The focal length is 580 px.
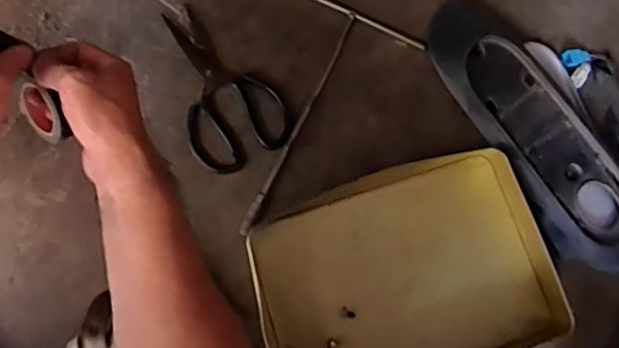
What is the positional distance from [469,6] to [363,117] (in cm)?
19.6

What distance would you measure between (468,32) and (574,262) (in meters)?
0.294

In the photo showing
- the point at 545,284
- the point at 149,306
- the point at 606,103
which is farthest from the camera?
the point at 606,103

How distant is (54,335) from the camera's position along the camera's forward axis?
2.212ft

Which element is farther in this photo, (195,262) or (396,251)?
(396,251)

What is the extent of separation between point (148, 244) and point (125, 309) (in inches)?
1.77

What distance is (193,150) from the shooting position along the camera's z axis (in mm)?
701

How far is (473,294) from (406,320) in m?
0.084

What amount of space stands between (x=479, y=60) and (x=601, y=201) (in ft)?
0.718

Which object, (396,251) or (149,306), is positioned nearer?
(149,306)

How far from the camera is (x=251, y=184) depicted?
697 millimetres

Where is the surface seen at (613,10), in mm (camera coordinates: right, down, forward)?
(427, -229, 777)

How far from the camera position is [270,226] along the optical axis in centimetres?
67.6

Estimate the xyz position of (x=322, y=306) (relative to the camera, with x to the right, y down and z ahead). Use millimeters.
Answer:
(15, 145, 677)

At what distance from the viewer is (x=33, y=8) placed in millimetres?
727

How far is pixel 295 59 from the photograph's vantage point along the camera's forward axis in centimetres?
72.1

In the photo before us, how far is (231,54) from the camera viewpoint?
0.721 m

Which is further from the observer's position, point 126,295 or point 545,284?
point 545,284

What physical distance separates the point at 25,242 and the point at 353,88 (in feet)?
1.405

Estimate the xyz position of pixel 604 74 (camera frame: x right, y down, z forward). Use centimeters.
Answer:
(38.8, -13.2, 74.1)

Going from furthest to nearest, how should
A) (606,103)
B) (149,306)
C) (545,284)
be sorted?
(606,103)
(545,284)
(149,306)

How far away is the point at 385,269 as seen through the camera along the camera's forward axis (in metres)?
0.688

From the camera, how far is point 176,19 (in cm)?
72.3
